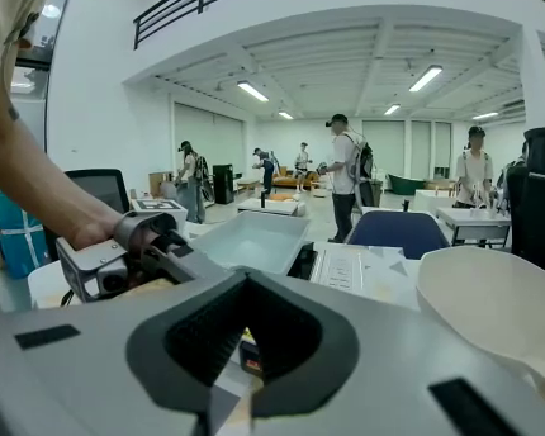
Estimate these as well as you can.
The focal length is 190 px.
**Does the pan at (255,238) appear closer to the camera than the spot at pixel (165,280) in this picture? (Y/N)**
N.

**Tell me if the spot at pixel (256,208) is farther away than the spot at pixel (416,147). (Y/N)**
N.

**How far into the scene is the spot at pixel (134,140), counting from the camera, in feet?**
It's roughly 8.6 feet from the lens.

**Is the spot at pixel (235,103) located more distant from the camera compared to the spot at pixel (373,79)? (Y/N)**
Y.

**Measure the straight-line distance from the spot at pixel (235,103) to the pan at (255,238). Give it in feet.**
17.9 feet or so.

